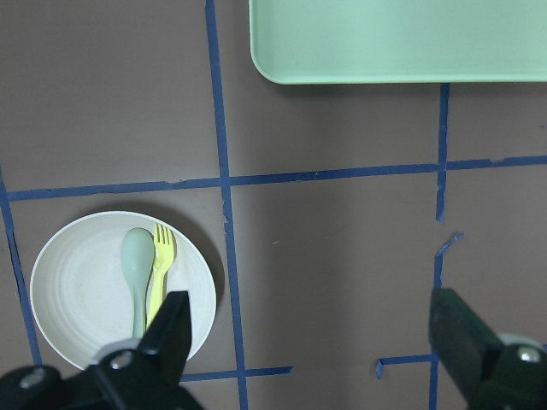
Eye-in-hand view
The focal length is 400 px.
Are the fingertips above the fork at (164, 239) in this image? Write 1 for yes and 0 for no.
0.
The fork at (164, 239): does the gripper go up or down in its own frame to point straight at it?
In the end effector's frame, pointing straight at the fork at (164, 239) requires the gripper to move down.
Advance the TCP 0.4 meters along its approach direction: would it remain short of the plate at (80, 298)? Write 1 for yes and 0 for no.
0
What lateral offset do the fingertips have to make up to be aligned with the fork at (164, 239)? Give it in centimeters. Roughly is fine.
14 centimeters to the left to line up with the fork at (164, 239).
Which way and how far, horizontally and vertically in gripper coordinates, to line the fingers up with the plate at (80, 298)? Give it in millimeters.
The sideways and vertical offset from the gripper's axis to the plate at (80, 298) is 246 millimeters to the left and 129 millimeters down.
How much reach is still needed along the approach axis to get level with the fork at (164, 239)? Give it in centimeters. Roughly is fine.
Around 27 centimeters forward.
